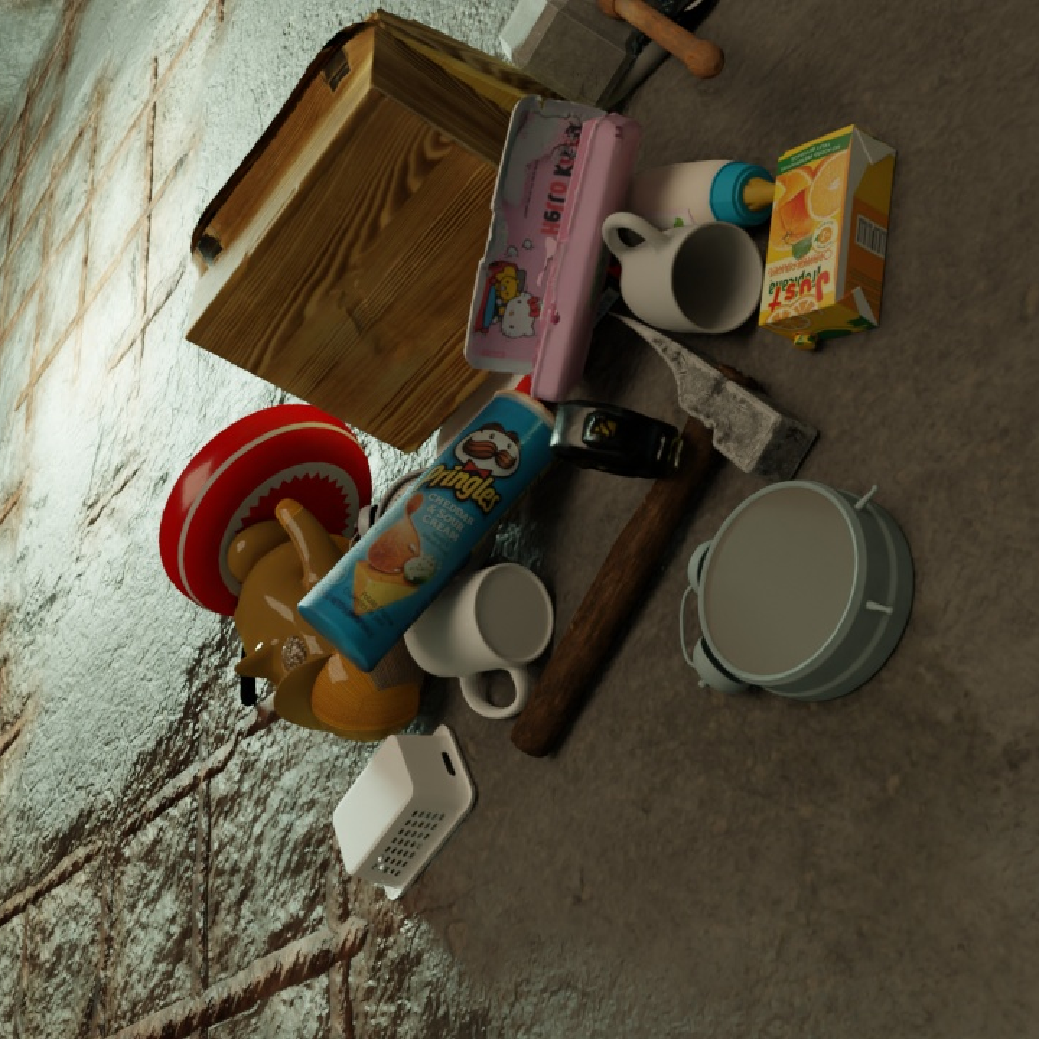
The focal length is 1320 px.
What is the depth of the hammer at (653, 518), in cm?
91.8
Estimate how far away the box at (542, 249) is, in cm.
94.2
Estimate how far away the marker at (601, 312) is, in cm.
101.1
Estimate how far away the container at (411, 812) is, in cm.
103.1
